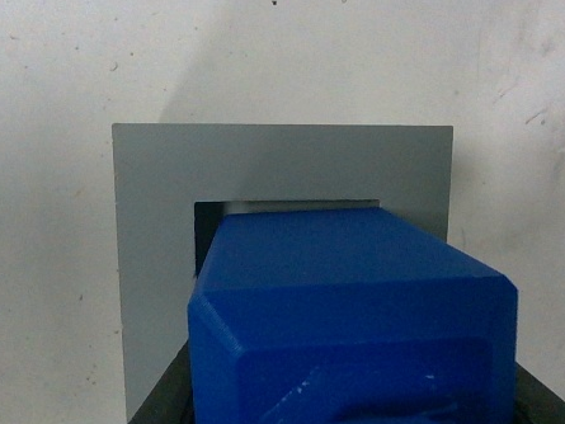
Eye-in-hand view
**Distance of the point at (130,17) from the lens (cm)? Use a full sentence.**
The image puts the point at (130,17) at a depth of 19.7 centimetres.

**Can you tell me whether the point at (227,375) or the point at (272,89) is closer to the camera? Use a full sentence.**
From the camera's viewpoint, the closer of the point at (227,375) and the point at (272,89) is the point at (227,375).

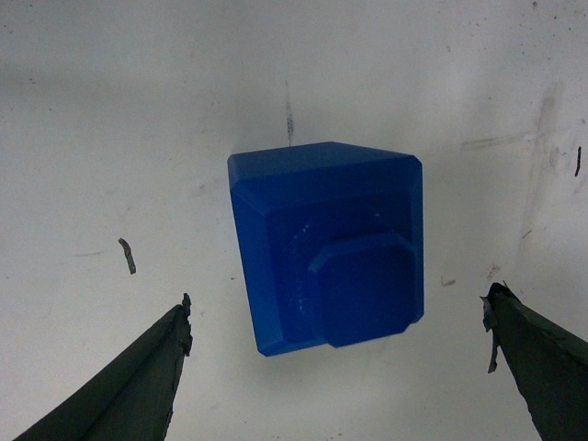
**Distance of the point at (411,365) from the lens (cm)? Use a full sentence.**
The image puts the point at (411,365) at a depth of 18.9 centimetres.

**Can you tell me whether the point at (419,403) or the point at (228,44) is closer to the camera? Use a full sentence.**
From the camera's viewpoint, the closer of the point at (419,403) and the point at (228,44) is the point at (228,44).

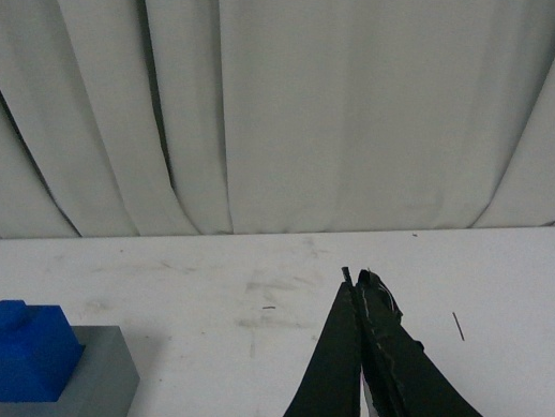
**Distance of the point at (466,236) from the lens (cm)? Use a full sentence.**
The image puts the point at (466,236) at a depth of 57.2 centimetres.

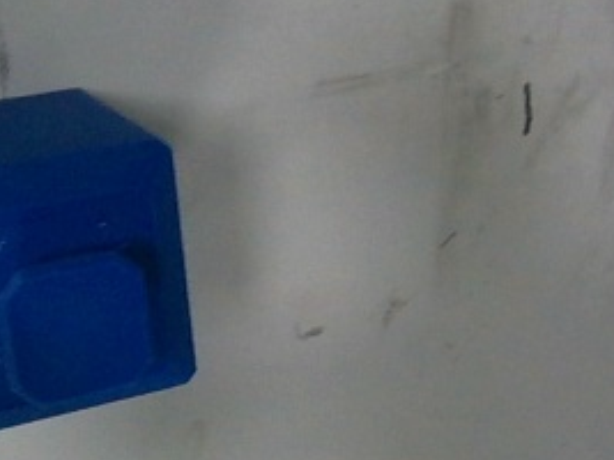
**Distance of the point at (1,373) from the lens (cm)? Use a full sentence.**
The image puts the point at (1,373) at a depth of 13.9 centimetres.

